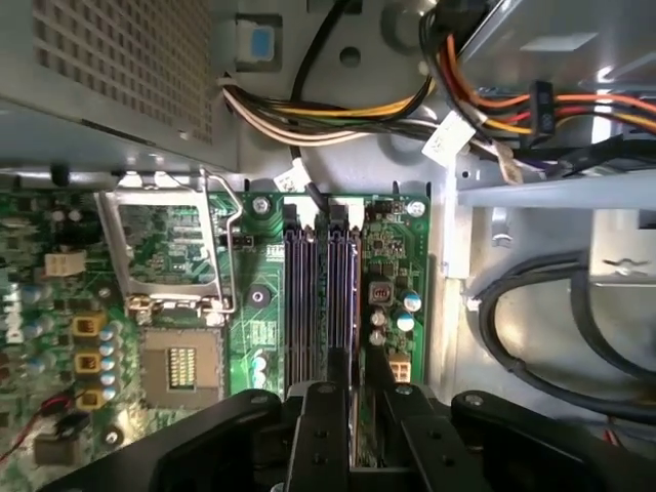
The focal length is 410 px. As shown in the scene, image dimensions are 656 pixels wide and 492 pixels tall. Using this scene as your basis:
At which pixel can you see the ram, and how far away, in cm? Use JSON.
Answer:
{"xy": [355, 309], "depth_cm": 17.7}

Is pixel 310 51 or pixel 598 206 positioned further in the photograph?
pixel 310 51

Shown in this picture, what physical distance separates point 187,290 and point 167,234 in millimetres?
29

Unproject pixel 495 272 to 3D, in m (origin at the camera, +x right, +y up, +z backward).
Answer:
(0.084, -0.011, -0.203)

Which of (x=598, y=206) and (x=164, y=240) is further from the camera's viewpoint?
(x=164, y=240)

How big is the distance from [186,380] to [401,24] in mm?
200

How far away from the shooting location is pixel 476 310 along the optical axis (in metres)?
0.207

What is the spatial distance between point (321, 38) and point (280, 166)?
62 millimetres

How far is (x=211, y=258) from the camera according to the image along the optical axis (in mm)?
173

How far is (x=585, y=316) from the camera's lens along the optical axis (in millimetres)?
180

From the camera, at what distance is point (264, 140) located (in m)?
0.193

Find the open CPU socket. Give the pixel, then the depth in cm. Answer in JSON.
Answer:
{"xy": [178, 359], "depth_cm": 19.7}

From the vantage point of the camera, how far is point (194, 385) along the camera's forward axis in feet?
0.651

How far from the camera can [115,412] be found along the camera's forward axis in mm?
201

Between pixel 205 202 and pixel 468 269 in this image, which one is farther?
pixel 468 269

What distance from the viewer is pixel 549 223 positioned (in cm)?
19.8

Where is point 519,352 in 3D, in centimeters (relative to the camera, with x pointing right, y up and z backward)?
(10.0, -5.3, -21.2)

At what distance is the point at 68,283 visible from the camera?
193 mm

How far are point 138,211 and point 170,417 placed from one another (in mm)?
103
